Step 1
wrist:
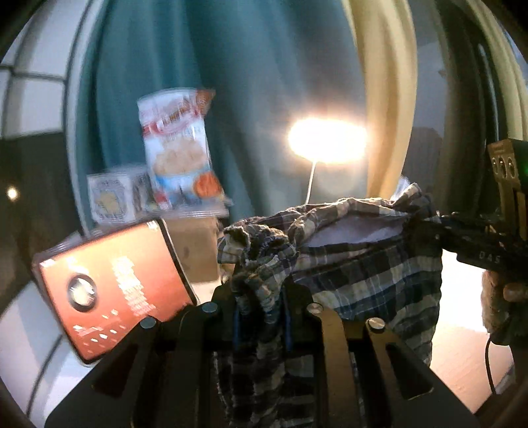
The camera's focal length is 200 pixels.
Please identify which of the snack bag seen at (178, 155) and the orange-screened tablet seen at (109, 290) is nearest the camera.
the orange-screened tablet
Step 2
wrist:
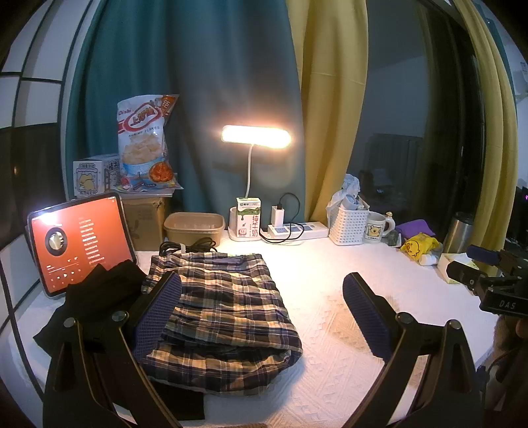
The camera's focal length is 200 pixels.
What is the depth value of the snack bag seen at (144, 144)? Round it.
around 45cm
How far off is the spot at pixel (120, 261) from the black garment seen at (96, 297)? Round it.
around 12cm
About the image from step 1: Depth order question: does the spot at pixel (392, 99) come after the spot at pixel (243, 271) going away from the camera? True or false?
true
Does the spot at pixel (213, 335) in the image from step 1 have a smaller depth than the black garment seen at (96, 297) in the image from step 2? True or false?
true
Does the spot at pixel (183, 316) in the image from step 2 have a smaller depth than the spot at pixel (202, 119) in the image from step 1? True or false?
true
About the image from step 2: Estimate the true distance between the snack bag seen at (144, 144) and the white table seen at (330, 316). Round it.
around 59cm
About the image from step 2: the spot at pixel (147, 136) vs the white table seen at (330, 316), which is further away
the spot at pixel (147, 136)
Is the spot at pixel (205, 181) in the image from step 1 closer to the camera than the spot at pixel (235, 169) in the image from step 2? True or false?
true
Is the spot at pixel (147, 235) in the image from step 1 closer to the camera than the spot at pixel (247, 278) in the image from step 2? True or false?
true
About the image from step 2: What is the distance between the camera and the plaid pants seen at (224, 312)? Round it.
around 28cm
